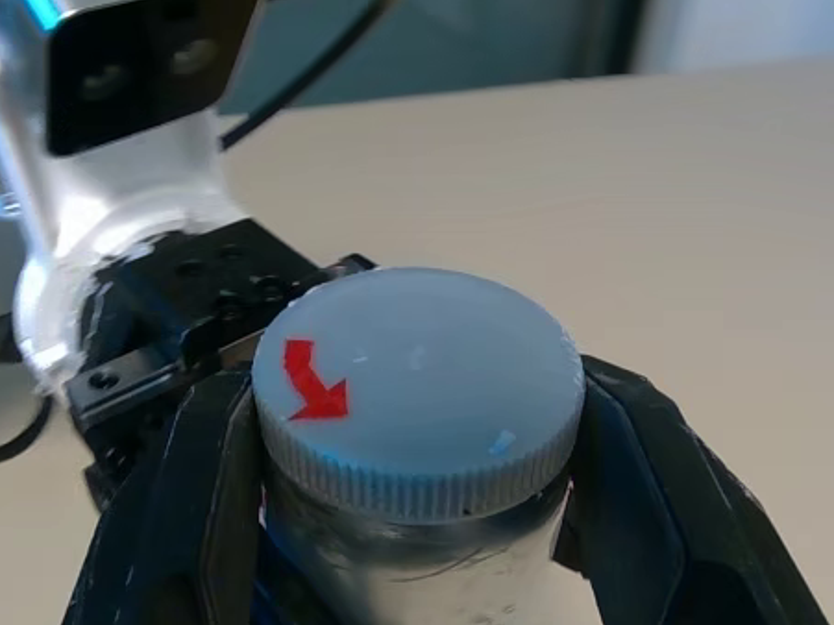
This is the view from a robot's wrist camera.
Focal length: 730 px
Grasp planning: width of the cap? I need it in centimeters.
About 5 centimeters, judging by the image.
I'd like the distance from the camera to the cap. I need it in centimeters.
Estimated at 11 centimeters.
